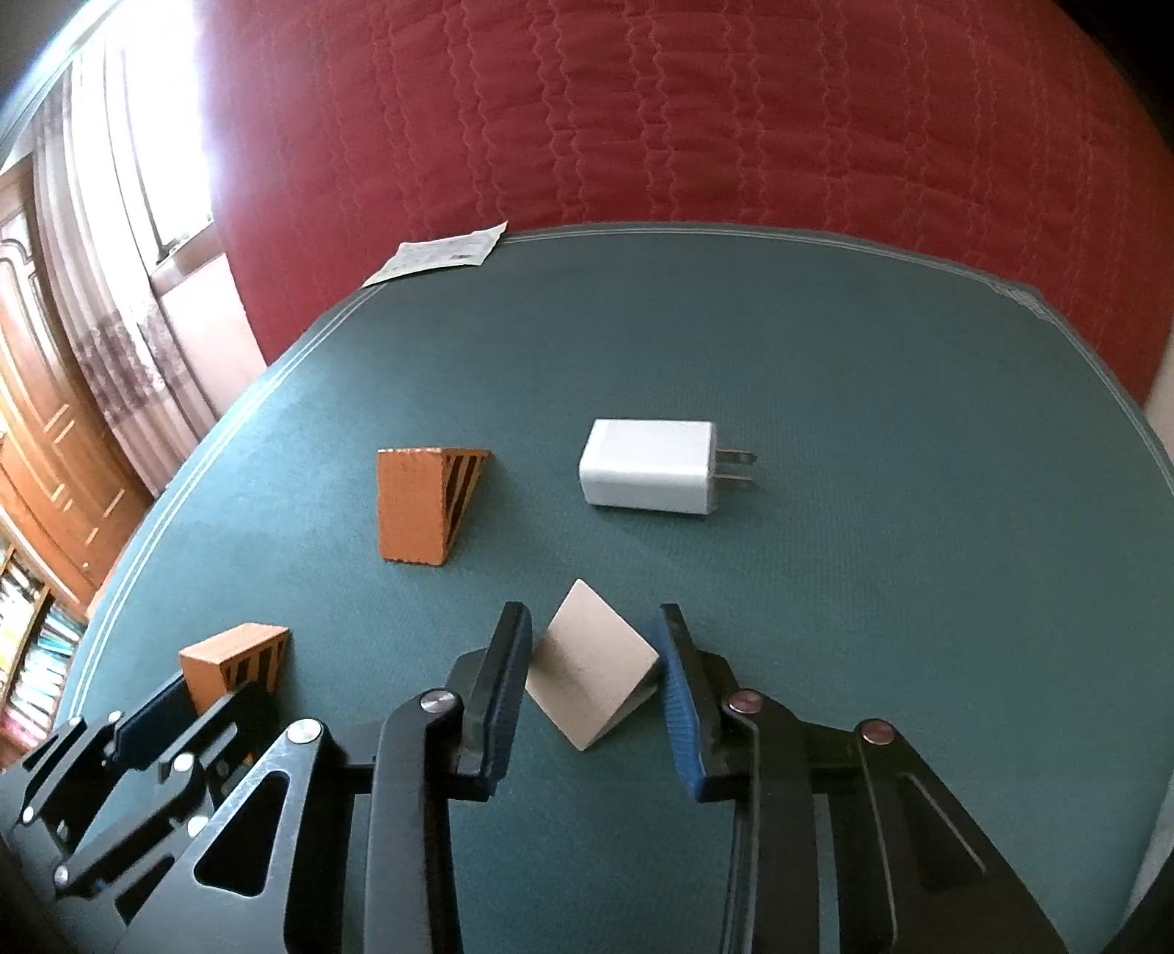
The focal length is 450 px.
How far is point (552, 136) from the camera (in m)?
0.379
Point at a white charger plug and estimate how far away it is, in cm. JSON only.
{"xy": [642, 465], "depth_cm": 15.1}
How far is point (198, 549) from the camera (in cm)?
19.0
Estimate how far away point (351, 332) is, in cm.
34.3
